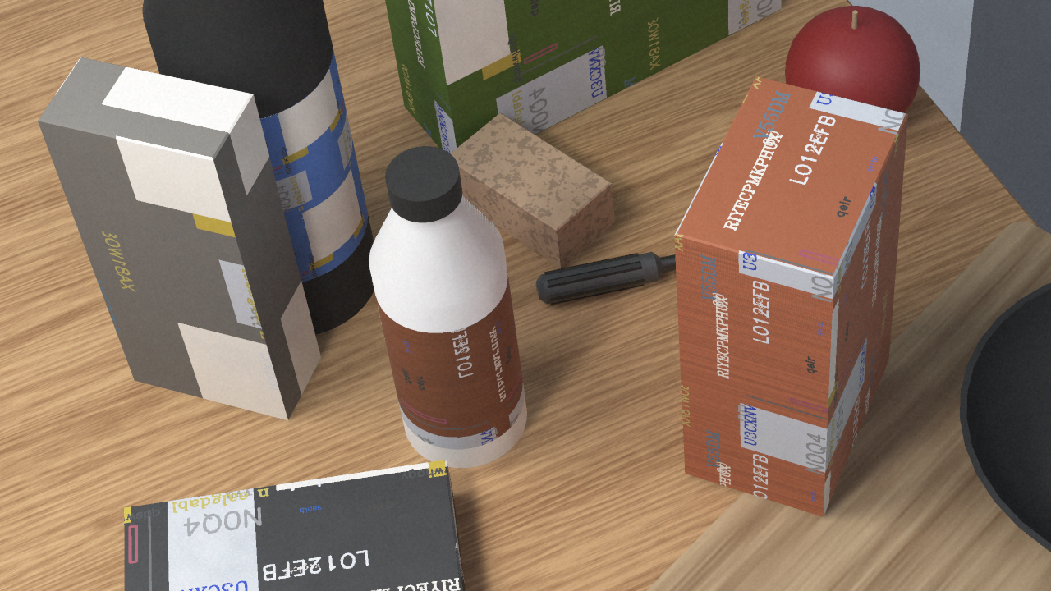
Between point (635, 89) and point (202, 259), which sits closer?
point (202, 259)

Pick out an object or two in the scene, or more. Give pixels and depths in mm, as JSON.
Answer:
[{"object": "box", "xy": [788, 291], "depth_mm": 836}]

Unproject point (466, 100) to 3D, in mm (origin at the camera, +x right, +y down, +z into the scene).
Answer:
(-29, -96, 1060)

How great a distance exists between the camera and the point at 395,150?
1109 mm

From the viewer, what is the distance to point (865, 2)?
2355mm

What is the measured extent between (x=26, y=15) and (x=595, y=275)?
38.3cm

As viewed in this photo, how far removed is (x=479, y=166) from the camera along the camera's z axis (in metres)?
1.06

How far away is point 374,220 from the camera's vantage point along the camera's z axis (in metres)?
1.08

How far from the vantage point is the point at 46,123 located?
2.914 ft

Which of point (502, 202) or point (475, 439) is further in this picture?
point (502, 202)

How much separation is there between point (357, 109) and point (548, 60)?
11.6 centimetres

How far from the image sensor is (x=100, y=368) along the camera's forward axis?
3.394 feet

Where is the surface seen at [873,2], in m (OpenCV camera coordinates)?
(0.379, -0.320, 2.355)

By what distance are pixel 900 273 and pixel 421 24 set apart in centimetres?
25.8

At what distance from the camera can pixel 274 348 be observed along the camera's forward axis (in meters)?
0.97

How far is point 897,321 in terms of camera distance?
1.01 metres

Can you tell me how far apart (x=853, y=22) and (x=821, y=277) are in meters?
0.26
